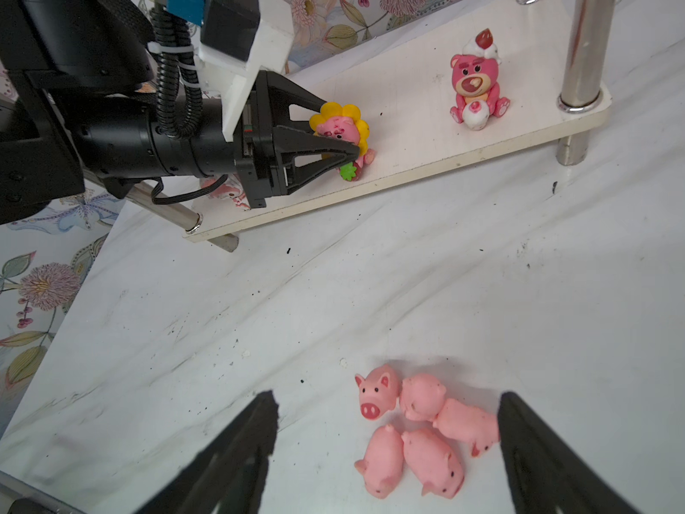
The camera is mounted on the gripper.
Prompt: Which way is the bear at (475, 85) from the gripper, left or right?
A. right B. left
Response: A

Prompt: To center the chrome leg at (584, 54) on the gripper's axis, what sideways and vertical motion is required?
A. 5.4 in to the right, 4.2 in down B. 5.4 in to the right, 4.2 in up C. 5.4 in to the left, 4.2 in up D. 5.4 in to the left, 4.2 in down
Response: B

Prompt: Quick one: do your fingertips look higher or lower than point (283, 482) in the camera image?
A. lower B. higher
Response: B

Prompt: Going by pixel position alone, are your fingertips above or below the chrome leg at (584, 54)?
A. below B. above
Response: A

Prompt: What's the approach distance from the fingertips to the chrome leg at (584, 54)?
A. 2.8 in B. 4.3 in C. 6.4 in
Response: C

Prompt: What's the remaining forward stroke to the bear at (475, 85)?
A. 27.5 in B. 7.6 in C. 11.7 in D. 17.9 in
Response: B

